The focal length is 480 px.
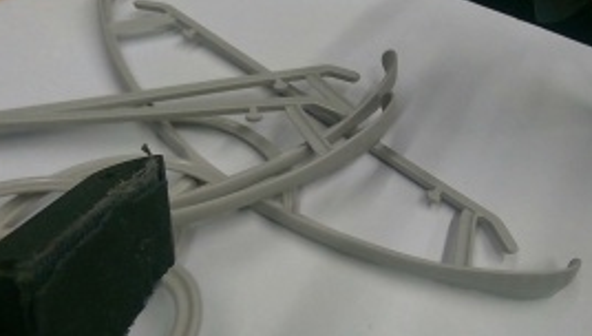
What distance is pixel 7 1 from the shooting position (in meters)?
0.418

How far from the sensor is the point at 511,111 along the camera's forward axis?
0.386 meters

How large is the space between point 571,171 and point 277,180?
0.227 metres

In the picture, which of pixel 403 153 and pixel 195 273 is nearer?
pixel 195 273

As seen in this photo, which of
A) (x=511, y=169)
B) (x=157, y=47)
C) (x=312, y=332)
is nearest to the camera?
(x=312, y=332)

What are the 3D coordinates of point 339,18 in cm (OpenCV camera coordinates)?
(4.2, -14.4, 45.5)

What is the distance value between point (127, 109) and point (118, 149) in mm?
29

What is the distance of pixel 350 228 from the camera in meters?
0.294

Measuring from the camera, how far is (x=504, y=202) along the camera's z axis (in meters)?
0.318

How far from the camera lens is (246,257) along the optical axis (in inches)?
10.90

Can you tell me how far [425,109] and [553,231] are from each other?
0.442ft

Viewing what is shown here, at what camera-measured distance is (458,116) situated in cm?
37.5

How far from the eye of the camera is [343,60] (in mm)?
411

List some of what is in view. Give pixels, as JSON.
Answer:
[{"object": "hangers", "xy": [281, 135]}]

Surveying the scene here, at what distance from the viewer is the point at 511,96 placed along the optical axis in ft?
1.313

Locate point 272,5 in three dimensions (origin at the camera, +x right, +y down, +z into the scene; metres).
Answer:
(-0.021, -0.155, 0.458)

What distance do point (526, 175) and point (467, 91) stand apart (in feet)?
0.319

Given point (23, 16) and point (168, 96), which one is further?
point (23, 16)
